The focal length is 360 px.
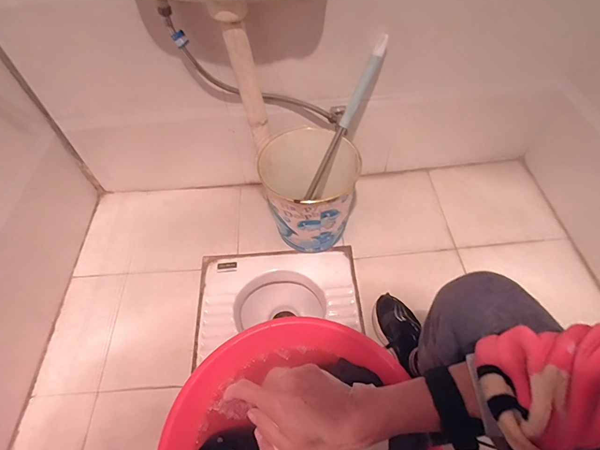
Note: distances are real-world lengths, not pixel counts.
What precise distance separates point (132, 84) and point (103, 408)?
0.78 metres

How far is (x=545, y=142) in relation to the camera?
3.553 feet

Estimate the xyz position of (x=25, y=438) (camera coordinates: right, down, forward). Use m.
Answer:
(-0.604, 0.469, 0.785)

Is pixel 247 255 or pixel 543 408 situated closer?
pixel 543 408

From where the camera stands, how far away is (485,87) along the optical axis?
1.02 meters

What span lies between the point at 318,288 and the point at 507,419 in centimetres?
71.9

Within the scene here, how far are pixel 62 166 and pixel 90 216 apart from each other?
17.7cm

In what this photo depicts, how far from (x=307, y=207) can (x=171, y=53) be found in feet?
1.58

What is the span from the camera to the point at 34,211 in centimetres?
93.8

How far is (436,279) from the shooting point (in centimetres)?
96.1

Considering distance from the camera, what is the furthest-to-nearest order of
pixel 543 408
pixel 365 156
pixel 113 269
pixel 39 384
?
pixel 365 156 → pixel 113 269 → pixel 39 384 → pixel 543 408

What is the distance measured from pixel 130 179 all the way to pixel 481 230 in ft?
3.65

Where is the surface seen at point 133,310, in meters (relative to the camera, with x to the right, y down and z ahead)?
(-0.443, 0.228, 0.952)

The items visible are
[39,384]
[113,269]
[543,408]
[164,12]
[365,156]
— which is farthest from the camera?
[365,156]

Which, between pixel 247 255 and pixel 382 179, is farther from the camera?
pixel 382 179

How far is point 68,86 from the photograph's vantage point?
2.979 feet

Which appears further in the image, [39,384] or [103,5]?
[39,384]

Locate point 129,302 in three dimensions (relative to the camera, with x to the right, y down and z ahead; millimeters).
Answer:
(-460, 209, 965)

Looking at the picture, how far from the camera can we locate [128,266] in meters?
1.03

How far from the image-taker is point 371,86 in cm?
96.0

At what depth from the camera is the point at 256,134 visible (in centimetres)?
96.8

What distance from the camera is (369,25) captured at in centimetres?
81.8

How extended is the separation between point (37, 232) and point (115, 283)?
0.764 ft
